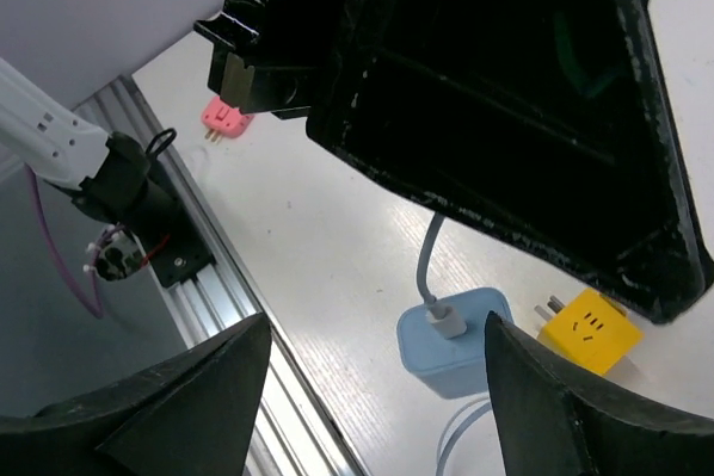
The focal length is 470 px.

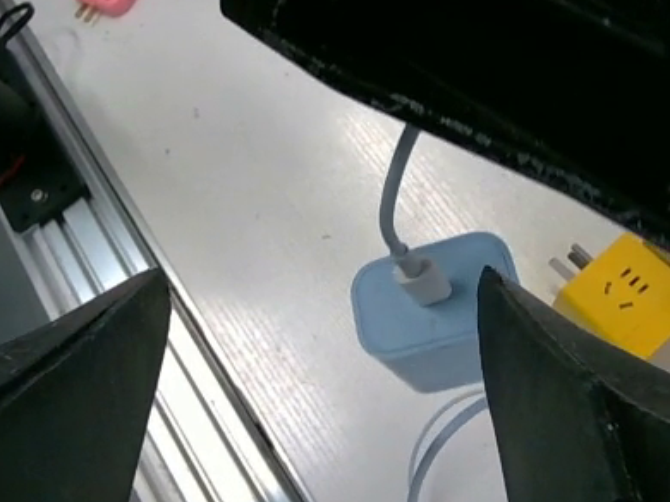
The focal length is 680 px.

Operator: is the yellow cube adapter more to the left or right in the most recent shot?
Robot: right
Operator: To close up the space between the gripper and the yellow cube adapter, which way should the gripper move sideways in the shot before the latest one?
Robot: right
